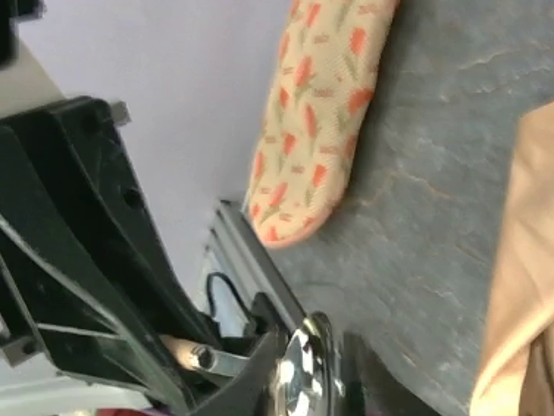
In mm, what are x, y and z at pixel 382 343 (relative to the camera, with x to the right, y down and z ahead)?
(85, 108, 447)

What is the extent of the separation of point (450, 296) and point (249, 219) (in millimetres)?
382

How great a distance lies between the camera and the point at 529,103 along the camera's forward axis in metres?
0.35

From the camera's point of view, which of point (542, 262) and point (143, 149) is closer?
point (542, 262)

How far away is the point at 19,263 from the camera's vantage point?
0.23 m

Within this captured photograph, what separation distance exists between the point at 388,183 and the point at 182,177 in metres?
0.40

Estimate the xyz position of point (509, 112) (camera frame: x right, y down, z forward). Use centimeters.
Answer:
(14.9, -6.1, 36.4)

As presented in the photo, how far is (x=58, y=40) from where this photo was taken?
2.231 ft

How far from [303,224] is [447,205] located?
146mm

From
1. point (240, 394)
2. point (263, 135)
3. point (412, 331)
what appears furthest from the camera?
point (263, 135)

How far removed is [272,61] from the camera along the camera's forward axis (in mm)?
765

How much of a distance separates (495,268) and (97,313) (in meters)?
0.22

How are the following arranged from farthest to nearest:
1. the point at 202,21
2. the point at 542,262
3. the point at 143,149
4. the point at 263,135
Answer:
1. the point at 143,149
2. the point at 202,21
3. the point at 263,135
4. the point at 542,262

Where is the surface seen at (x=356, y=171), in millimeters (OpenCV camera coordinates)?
(72, -32, 520)

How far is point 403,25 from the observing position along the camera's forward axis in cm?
48.7

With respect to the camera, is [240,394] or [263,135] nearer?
[240,394]

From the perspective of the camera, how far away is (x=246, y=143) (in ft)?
2.66

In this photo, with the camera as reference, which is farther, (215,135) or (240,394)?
(215,135)

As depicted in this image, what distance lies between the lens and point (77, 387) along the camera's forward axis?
49.0 centimetres

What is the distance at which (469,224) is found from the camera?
38.1 cm

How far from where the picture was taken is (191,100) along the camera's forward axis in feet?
2.48

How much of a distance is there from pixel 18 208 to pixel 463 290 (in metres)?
0.28

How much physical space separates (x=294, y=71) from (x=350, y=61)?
6.9 centimetres
